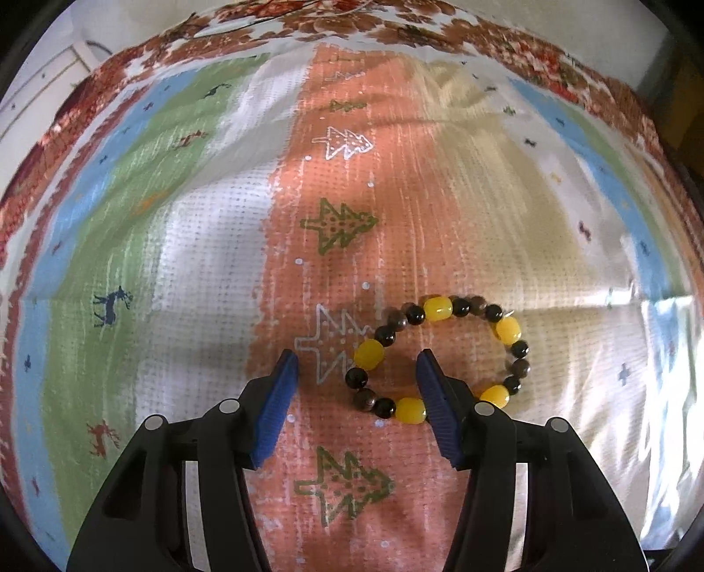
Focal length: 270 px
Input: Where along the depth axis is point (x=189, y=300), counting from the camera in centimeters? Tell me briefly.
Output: It's 12.1 centimetres away.
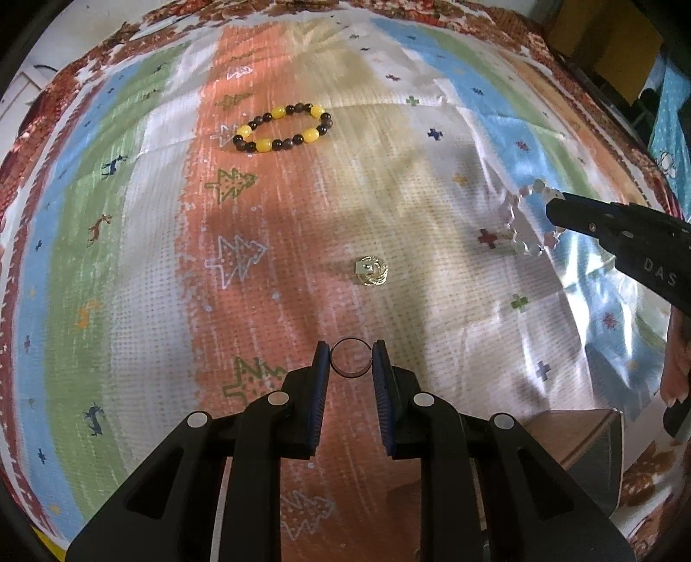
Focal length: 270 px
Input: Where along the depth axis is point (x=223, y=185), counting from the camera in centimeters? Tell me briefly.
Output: It's 18.1 centimetres away.
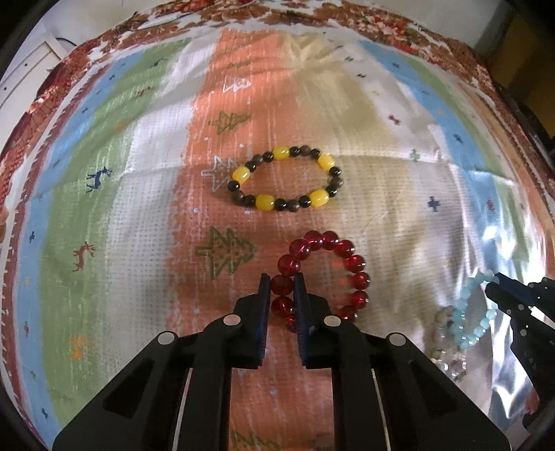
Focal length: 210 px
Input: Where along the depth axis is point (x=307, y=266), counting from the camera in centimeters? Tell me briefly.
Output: It's 14.5 centimetres away.
